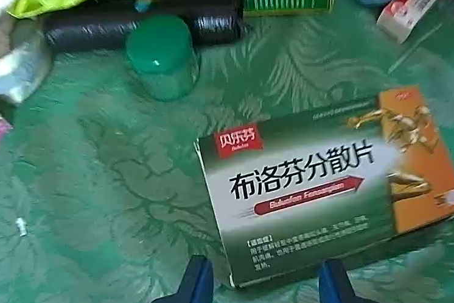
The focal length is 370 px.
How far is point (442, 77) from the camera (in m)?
0.250
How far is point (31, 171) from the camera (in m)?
0.226
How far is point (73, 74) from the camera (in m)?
0.254
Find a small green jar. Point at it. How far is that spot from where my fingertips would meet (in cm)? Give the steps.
Where the fingertips would meet: at (260, 267), depth ≈ 13.1 cm
Small green jar: at (164, 58), depth ≈ 21.1 cm
Forward = object depth − fingertip depth = 21.1 − 13.1 = 8.0 cm
Right of the fingertips ≈ -5.7 cm
Down from the fingertips ≈ -10.1 cm
Straight-line distance = √(forward² + right² + down²) = √(8.0² + (-5.7)² + (-10.1)²) = 14.1 cm
